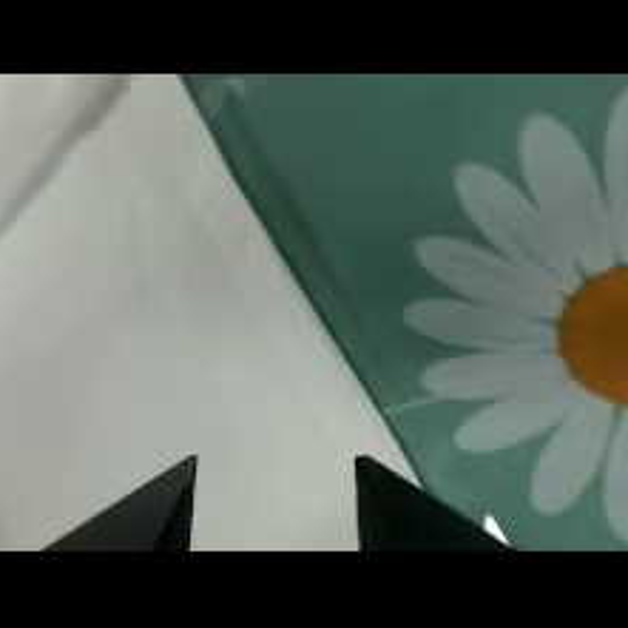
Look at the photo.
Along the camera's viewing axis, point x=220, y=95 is 21 centimetres out.
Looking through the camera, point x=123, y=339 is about 28 centimetres away.
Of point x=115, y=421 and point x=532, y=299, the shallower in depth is point x=532, y=299.
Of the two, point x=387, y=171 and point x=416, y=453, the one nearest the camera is point x=387, y=171.
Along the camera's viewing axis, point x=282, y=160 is 21 centimetres out.
